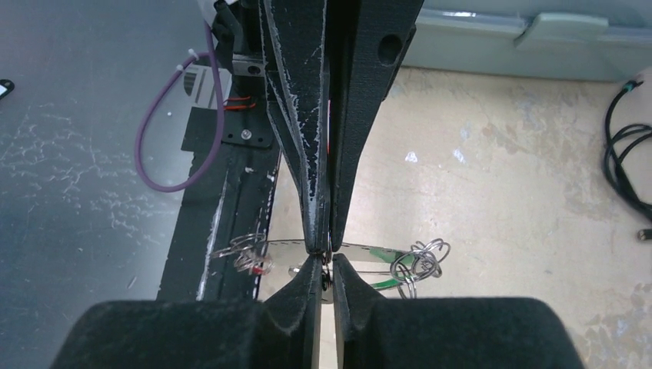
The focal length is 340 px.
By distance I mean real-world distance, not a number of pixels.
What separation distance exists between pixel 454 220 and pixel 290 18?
0.40 m

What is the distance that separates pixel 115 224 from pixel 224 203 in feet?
0.43

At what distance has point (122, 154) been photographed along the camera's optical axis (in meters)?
0.42

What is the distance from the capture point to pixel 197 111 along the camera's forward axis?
1.482ft

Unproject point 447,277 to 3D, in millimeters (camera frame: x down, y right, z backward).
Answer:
(111, 145, -420)

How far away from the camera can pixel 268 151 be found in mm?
448

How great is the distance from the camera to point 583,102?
522mm

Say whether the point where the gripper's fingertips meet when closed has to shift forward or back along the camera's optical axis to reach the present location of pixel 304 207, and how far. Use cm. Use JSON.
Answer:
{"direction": "back", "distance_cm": 1.8}

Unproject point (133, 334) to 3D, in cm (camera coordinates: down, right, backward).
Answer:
(1.4, -1.9, -3.2)

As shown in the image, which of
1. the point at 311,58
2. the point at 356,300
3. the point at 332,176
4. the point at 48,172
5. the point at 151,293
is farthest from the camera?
the point at 48,172

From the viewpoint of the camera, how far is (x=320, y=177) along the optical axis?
12.3 centimetres

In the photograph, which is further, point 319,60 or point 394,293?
point 394,293

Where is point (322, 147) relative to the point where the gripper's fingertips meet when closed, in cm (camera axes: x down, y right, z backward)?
(-4.1, -0.2, 2.9)

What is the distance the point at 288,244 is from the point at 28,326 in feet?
0.96

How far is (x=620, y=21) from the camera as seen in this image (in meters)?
0.41

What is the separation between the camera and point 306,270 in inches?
4.26

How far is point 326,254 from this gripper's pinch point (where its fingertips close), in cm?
1.6

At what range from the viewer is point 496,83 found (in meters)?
0.52

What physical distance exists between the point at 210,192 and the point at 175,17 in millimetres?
284

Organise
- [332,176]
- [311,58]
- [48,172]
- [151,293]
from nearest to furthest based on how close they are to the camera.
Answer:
[311,58]
[332,176]
[151,293]
[48,172]

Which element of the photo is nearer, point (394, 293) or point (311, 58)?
point (311, 58)

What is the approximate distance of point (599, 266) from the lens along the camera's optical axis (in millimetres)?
442

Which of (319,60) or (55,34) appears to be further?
(55,34)

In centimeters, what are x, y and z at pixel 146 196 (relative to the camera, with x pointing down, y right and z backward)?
(0.9, -23.0, -41.2)

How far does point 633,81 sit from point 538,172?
0.822ft

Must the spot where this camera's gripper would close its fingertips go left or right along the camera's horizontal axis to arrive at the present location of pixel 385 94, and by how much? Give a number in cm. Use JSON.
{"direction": "right", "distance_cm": 2.1}

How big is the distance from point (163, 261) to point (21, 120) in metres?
0.27
